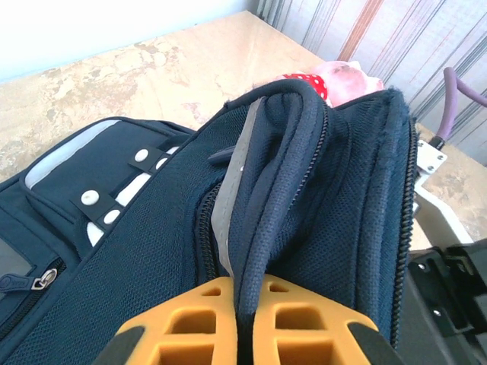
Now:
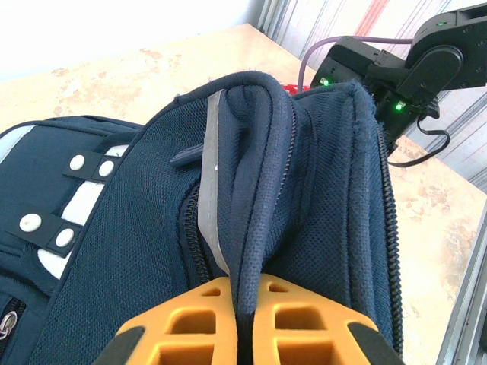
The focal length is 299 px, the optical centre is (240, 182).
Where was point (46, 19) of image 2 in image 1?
[33, 16]
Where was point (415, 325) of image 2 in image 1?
hidden
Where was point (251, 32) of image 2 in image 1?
[250, 19]
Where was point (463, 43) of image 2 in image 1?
out of view
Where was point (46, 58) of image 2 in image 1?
[36, 58]
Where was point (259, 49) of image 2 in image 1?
[259, 37]
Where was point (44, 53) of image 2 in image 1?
[33, 53]
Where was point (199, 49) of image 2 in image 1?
[197, 41]
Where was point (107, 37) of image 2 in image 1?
[99, 33]
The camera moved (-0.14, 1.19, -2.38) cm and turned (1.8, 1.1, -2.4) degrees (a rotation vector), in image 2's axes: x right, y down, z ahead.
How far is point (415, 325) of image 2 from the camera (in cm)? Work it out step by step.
Match in image 1: hidden, so can't triangulate
Estimated depth ~ 39.5 cm
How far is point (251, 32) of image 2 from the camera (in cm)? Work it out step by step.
Match in image 1: (250, 19)
Lens distortion: small
With the camera's turn undone = (250, 19) rotated by (-1.8, -1.1, 2.4) degrees = (251, 32)
Parallax in x = 251 - 251 = 0 px, too small to triangulate
Estimated depth ~ 78.4 cm
